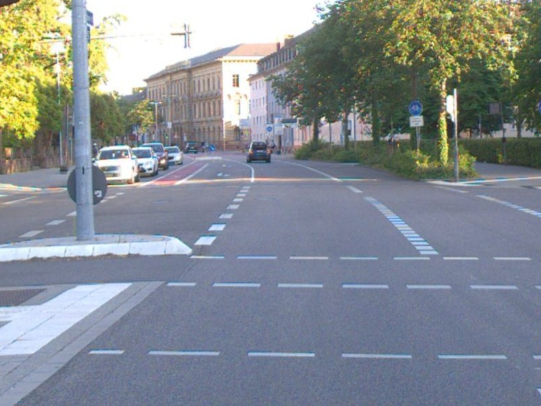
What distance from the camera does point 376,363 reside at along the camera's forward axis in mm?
7792

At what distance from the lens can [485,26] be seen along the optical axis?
4979cm

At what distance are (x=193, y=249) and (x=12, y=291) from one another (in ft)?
13.3

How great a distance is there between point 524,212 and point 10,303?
14882 mm

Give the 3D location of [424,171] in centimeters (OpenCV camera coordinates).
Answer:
(611, -120, 4384)

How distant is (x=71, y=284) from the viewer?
40.2 ft

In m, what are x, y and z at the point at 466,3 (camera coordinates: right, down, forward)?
(7.52, -7.32, 41.87)

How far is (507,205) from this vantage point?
84.7 feet

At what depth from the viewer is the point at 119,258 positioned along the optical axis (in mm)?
15337

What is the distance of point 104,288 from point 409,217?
1167 cm

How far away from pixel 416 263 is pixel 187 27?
2851cm

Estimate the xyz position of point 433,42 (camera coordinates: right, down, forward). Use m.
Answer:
(6.41, -6.01, 43.15)

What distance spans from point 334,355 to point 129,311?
2.76 metres

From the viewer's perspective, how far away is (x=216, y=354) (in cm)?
809

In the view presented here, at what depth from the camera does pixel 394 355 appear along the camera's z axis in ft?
26.5

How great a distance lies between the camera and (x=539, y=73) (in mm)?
52898

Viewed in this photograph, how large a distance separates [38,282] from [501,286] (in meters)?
5.22

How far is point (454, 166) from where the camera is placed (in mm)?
43688
